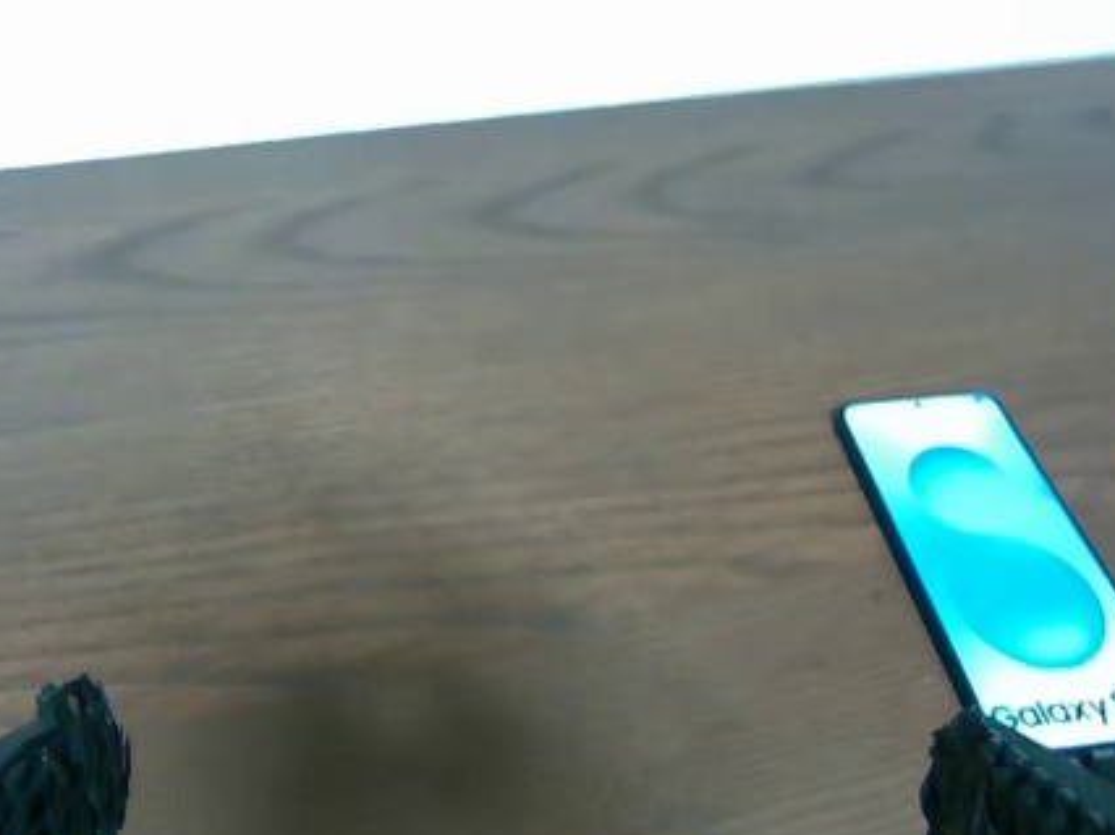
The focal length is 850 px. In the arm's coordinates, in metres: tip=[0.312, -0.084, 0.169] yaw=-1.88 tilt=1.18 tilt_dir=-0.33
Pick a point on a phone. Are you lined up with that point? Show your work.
Phone: pixel (1056, 663)
Spot straight below the gripper: below the picture
Gap right in the picture ≈ 0.193 m
Gap up in the picture ≈ 0.107 m
Picture right, in the arm's axes = (cos(yaw), sin(yaw)) = (cos(-1.88), sin(-1.88)) = (-0.304, -0.953)
Picture up, in the arm's axes = (-sin(yaw), cos(yaw)) = (0.953, -0.304)
Move = gap right * picture right + gap up * picture up = 0.193 * (-0.304, -0.953) + 0.107 * (0.953, -0.304) = (0.043, -0.216) m
Target = tip + move = (0.312, -0.084) + (0.043, -0.216) = (0.355, -0.300) m
Distance to move = sqrt(0.043^2 + (-0.216)^2) = 0.220 m
Lined up (within 0.02 m)? 0.220 >= 0.02, so no
